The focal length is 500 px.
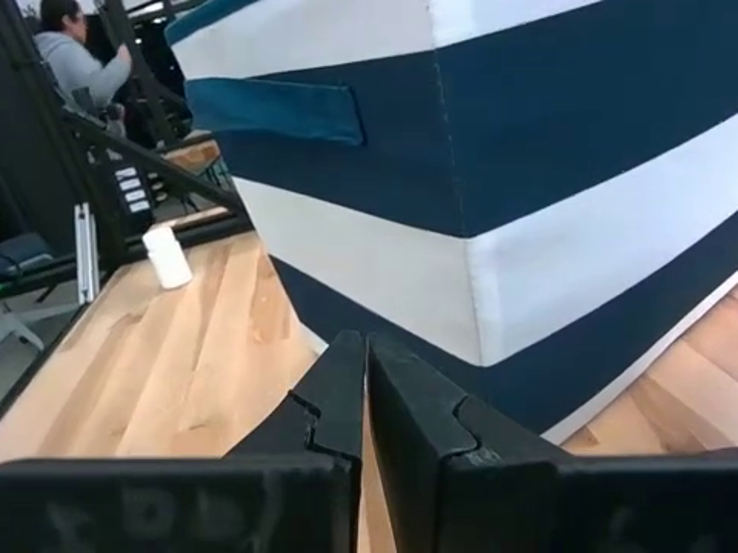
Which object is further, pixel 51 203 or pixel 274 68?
pixel 51 203

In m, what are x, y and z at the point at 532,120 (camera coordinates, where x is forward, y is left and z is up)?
(0.170, -0.054, 0.052)

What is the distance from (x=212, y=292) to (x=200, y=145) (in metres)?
1.339

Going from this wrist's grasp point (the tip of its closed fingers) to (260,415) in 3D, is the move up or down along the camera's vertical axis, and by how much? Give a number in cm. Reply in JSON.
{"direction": "down", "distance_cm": 8.4}

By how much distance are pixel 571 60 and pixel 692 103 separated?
8.3 cm

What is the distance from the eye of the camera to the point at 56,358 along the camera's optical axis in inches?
20.30

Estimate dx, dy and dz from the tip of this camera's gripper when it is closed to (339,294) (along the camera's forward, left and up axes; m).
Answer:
(0.195, 0.020, 0.008)

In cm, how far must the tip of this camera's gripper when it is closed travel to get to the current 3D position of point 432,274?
10.4

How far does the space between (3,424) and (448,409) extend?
0.499 metres

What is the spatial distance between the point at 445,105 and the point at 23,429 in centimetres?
44.8

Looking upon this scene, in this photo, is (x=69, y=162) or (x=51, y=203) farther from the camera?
(x=51, y=203)

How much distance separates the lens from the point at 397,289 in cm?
24.0

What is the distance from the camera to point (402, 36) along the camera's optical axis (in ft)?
0.496

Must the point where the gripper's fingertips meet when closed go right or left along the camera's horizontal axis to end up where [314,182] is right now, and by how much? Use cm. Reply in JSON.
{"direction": "left", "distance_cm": 2.9}

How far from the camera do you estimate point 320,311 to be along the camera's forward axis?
349 millimetres

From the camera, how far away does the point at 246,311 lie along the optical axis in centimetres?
51.8

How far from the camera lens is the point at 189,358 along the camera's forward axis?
45.6cm

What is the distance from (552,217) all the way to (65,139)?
0.703 m

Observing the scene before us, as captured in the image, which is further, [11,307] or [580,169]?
[11,307]

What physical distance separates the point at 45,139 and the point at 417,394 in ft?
2.589

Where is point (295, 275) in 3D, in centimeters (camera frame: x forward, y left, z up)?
(35.6, 5.3, 0.1)

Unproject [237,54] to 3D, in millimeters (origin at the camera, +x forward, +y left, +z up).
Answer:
(239, 64, 108)

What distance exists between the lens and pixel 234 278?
60.3 centimetres

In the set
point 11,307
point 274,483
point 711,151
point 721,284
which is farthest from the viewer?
point 11,307

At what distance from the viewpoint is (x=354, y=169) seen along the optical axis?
8.37 inches

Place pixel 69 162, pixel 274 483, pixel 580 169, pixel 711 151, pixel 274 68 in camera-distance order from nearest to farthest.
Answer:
1. pixel 274 483
2. pixel 580 169
3. pixel 274 68
4. pixel 711 151
5. pixel 69 162

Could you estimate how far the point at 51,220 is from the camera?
2968 mm
